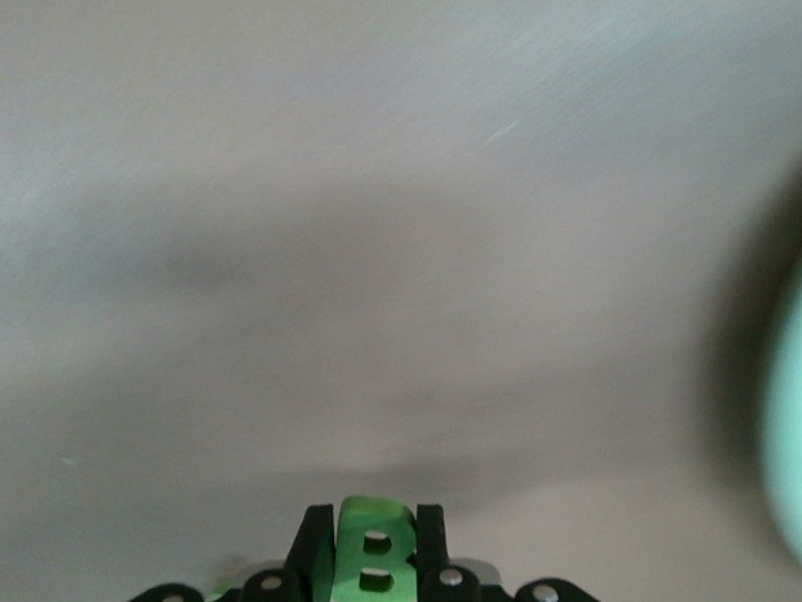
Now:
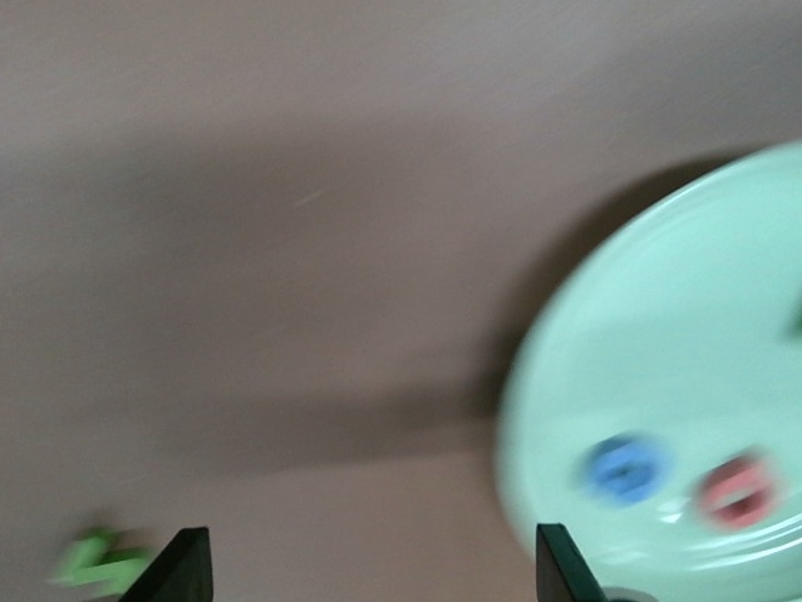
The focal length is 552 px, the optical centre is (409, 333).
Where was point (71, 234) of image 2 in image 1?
[203, 211]
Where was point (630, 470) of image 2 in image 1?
out of view
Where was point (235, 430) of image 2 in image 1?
[393, 442]
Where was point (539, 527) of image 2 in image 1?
on the gripper
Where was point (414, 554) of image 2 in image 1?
[604, 581]
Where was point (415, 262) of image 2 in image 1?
[617, 213]
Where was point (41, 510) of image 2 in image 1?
[159, 559]
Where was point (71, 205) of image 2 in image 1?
[204, 175]
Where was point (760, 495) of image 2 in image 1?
out of view
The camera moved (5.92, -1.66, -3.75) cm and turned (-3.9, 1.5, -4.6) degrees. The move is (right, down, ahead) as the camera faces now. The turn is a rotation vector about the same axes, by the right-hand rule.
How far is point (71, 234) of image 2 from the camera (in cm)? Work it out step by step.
Same point in image 1: (203, 211)
Lens distortion: small
Without the rotation = (203, 211) rotated by (3.9, -1.5, 4.6) degrees = (195, 152)
Shift in x = 195 - 71 = 124 px
Pixels from centre = 195 - 409 = -214 px
Depth = (focal length * move right - pixels from centre * move ahead) / shift = (552 * 5.92 - (-214) * (-3.75)) / 124 = (3267.84 - 802.5) / 124 = 2465.34 / 124 = 19.9 cm
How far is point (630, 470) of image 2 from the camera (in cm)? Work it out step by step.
Same point in image 1: out of view, so can't triangulate
Estimated depth ~ 23.0 cm
